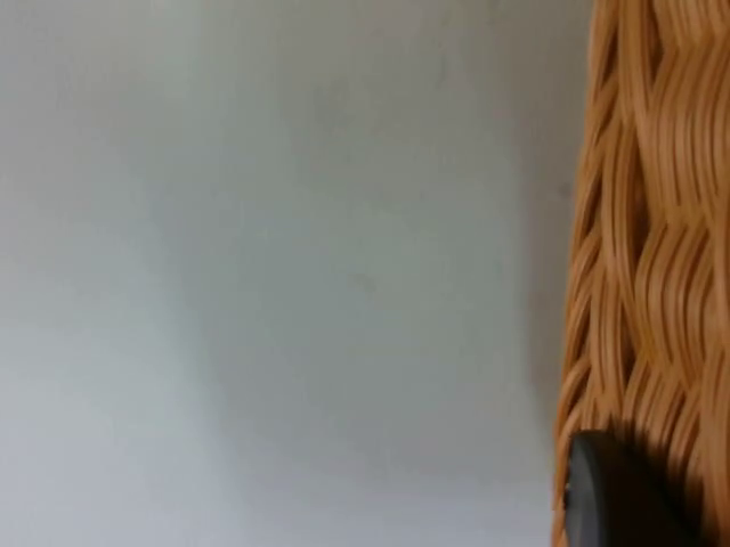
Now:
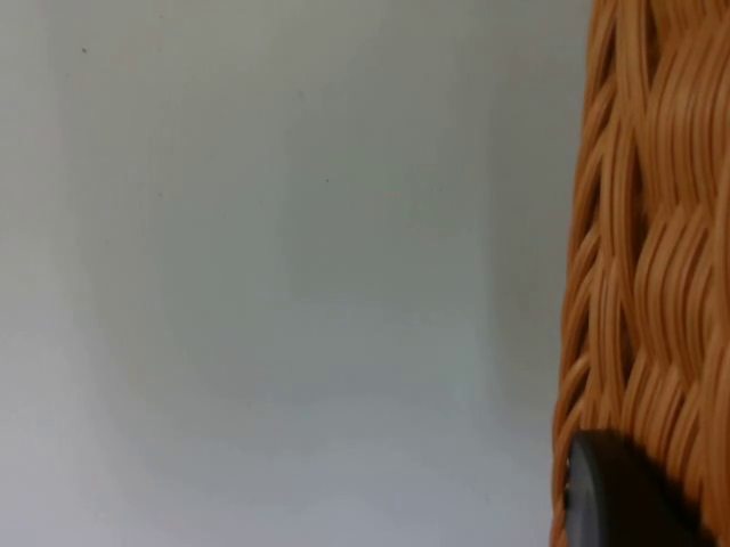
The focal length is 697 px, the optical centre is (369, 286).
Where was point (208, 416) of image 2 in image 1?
out of view
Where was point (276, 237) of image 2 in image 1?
out of view
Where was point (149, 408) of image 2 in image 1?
out of view
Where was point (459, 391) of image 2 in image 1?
out of view
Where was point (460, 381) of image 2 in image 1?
out of view
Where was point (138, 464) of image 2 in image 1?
out of view
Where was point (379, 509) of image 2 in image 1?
out of view
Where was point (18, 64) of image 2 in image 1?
out of view
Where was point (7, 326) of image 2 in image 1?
out of view
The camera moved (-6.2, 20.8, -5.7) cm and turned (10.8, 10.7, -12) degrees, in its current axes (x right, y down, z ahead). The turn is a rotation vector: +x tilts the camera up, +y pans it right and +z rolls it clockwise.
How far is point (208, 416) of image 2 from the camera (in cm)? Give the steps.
Same point in image 1: out of view, so can't triangulate
Depth ≈ 25.0 cm
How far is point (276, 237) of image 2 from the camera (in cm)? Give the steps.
Same point in image 1: out of view, so can't triangulate
Depth ≈ 25.1 cm
